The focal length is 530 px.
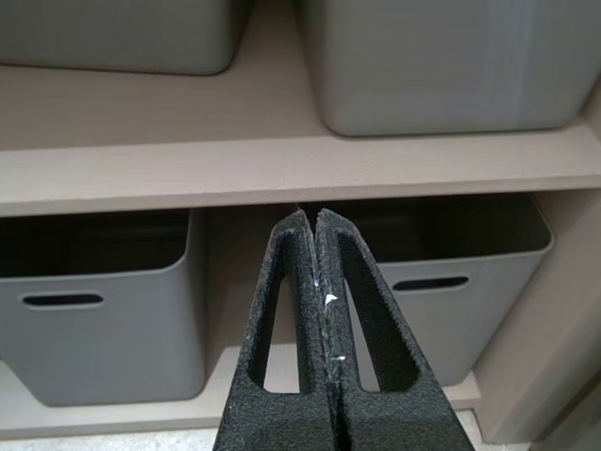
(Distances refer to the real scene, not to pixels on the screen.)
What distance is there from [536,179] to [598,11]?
130 millimetres

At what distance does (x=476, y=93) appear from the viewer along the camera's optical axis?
0.440 meters

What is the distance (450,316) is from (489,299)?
0.048m

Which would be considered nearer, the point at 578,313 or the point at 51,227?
the point at 578,313

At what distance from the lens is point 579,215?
0.514 m

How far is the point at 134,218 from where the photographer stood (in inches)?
32.20

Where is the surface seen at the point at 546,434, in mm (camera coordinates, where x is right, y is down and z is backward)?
(335, 287, -720)

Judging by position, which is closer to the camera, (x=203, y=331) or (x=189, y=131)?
(x=189, y=131)

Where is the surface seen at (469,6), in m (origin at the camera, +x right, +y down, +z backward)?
(0.118, -0.154, -0.380)

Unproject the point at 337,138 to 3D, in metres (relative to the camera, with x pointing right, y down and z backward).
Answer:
(0.032, -0.076, -0.469)

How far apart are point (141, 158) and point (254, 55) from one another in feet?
0.627

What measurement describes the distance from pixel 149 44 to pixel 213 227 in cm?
44.3

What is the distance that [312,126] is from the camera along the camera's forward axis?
481 millimetres

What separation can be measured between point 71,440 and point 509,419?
598mm

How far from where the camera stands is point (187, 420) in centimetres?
71.0

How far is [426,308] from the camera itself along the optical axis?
1.956 feet

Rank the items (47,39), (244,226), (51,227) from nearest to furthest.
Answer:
1. (47,39)
2. (51,227)
3. (244,226)

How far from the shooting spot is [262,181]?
0.428m

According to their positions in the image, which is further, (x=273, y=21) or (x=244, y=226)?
(x=244, y=226)

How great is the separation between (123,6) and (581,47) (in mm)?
382

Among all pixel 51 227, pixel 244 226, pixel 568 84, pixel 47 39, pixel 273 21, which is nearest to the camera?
pixel 568 84

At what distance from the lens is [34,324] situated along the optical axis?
1.759 ft

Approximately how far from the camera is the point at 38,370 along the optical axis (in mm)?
610
